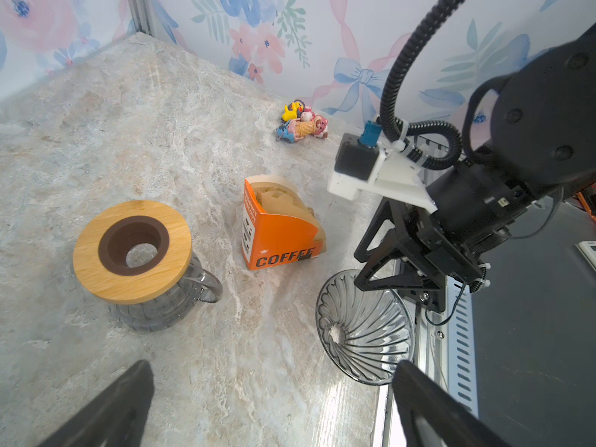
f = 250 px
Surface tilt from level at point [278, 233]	86°
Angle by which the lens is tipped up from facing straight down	36°
